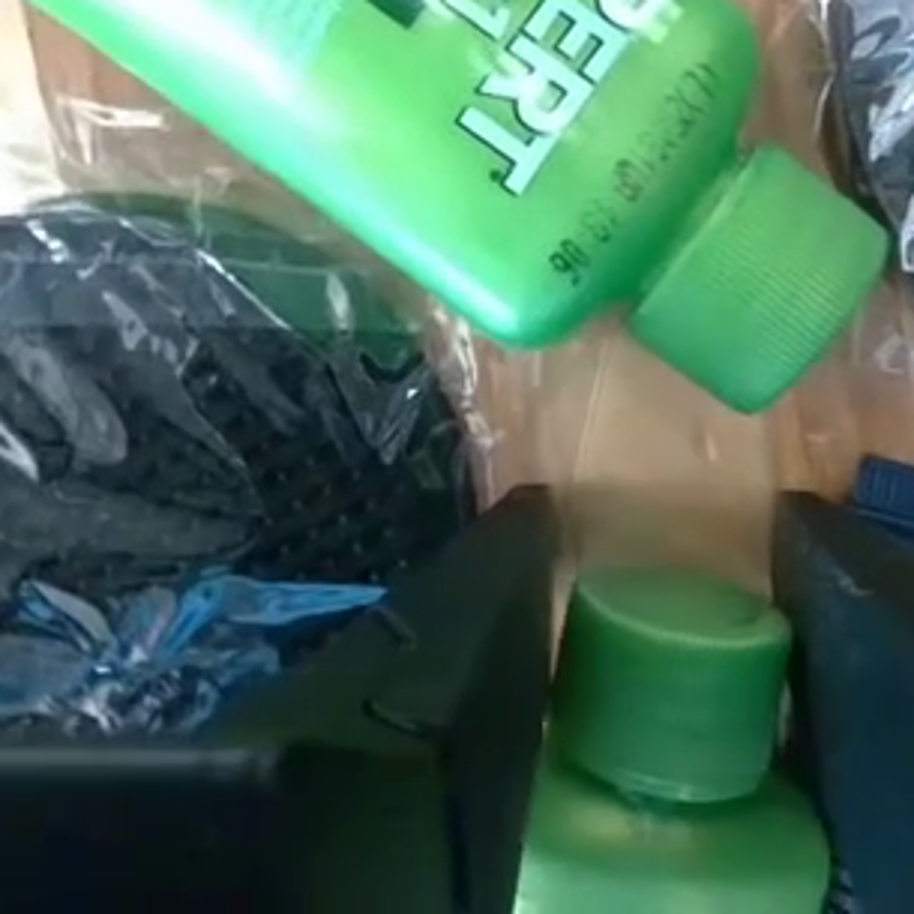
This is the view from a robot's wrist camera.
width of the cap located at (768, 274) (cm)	1.6
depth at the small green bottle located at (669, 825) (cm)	8.7
